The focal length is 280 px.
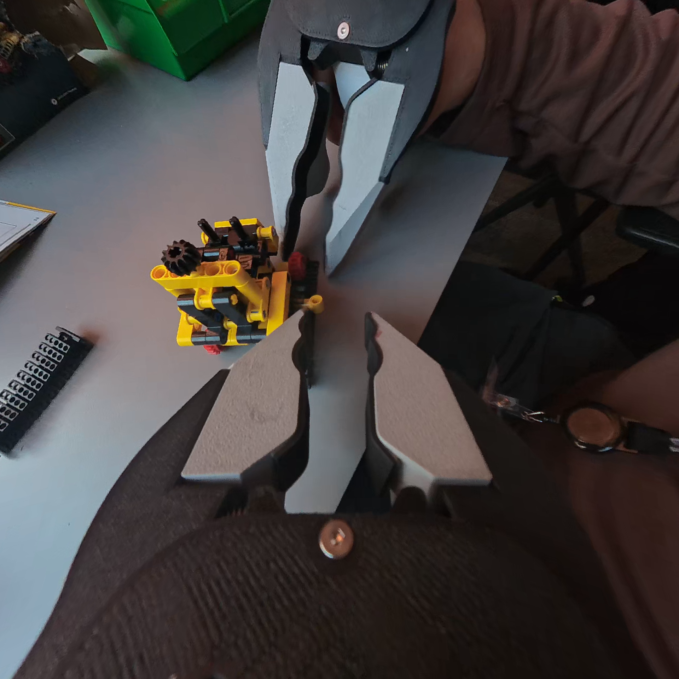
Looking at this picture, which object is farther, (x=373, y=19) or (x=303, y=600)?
(x=373, y=19)

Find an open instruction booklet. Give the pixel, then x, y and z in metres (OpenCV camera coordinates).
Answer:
(18,227), at (-0.246, -0.085, 0.218)

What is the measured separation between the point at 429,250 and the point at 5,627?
0.304m

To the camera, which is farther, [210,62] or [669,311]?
[669,311]

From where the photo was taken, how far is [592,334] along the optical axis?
0.947 ft

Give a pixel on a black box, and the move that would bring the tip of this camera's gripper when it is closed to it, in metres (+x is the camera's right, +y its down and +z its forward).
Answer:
(33, 92), offset (-0.269, -0.203, 0.098)

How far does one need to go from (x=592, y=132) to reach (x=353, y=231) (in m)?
0.197

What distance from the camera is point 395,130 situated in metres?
0.140

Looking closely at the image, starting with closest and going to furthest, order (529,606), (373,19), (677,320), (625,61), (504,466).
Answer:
(529,606) → (504,466) → (373,19) → (625,61) → (677,320)

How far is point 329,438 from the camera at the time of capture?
15.8cm

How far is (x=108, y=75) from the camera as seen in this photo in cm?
29.1

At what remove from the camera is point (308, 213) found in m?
0.214

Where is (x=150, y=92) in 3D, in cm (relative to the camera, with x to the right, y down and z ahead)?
(-18.4, -23.9, 27.6)

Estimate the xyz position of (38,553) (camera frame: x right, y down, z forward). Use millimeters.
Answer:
(-155, 110, 147)

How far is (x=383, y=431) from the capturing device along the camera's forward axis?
0.073 m

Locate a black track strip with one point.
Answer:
(311, 283)

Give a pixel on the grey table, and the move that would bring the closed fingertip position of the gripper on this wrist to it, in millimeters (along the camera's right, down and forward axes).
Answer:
(147, 165), offset (-163, -133, 90)

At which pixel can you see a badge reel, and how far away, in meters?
(591, 428), 0.179 meters

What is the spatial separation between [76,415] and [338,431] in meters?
0.158

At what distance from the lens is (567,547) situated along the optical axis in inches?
2.05

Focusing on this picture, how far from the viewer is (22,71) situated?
0.784ft

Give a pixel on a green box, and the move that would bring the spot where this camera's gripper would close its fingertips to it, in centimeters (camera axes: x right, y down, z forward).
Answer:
(184, 33), offset (-13.2, -24.5, 9.0)

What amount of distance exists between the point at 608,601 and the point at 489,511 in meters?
0.019
